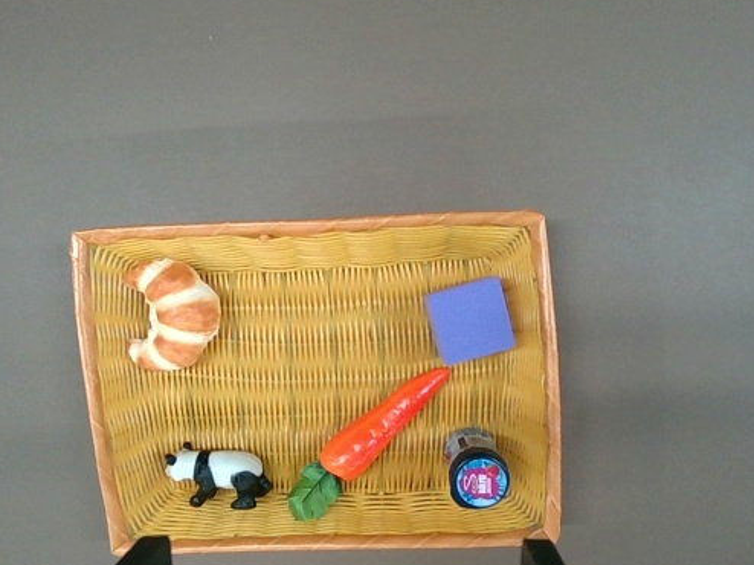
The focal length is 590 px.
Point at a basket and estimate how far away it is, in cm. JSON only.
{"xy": [325, 332], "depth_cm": 55.3}
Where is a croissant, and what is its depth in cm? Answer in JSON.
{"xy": [183, 304], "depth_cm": 50.5}
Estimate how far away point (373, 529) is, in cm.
52.8
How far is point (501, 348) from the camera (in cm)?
48.9
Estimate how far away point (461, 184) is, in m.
0.54
